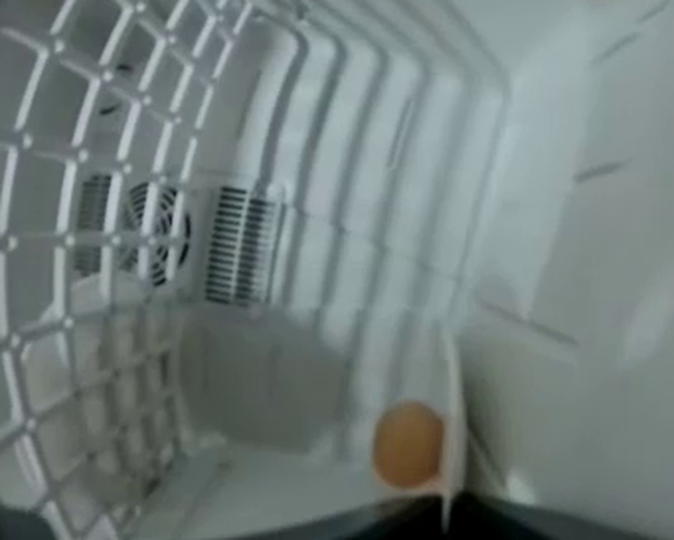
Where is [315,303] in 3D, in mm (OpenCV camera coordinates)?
(-17, 25, 231)

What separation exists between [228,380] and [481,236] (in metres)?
0.228

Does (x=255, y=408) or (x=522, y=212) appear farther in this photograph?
(x=255, y=408)

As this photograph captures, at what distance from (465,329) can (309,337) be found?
0.387ft

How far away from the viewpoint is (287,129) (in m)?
0.233

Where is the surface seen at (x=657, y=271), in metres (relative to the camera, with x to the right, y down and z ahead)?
(0.079, -0.006, 0.049)

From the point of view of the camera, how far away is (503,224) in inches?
6.47

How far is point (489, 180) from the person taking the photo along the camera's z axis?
20.2cm

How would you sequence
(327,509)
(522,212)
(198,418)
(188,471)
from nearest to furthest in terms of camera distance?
1. (522,212)
2. (327,509)
3. (188,471)
4. (198,418)

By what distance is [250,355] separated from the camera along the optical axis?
24.0 centimetres

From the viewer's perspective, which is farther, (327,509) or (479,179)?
(479,179)

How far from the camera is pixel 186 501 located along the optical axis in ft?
0.571

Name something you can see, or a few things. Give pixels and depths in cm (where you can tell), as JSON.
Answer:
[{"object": "brown egg", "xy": [412, 442], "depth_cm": 12.7}, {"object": "wire shelf", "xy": [64, 151]}, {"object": "plate", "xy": [455, 448]}]

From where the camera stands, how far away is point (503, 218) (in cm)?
16.6

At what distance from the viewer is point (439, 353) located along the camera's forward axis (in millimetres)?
213

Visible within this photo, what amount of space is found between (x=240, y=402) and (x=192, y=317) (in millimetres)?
78

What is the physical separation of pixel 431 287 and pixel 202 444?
0.234 m

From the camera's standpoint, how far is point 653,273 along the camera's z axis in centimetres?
5.0
